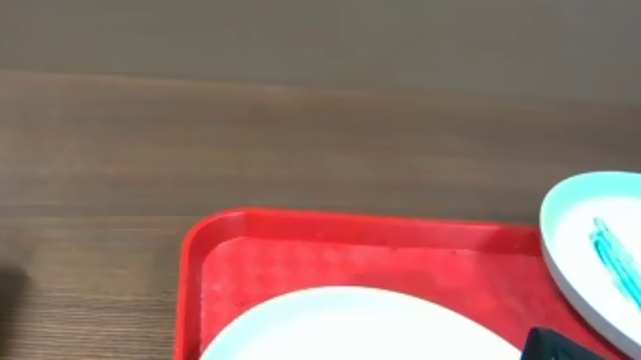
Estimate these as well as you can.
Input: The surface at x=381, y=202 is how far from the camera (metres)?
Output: 0.467 m
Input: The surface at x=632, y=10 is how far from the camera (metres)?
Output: 0.652 m
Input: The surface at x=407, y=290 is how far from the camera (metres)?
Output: 0.381 m
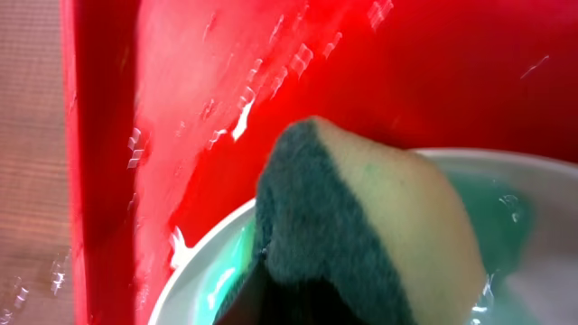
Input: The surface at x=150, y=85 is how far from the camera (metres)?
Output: 0.101 m
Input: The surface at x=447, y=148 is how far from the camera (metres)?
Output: 0.091 m
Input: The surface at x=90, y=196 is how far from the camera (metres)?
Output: 0.102 m
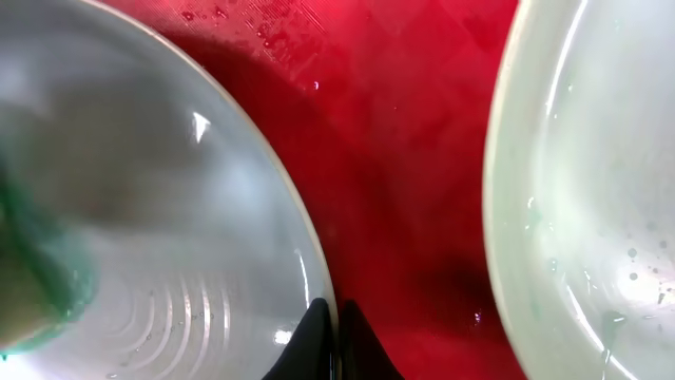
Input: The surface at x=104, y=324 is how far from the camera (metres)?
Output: 0.120 m
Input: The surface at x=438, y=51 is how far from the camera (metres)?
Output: 0.084 m
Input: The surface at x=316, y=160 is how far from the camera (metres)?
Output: 0.096 m
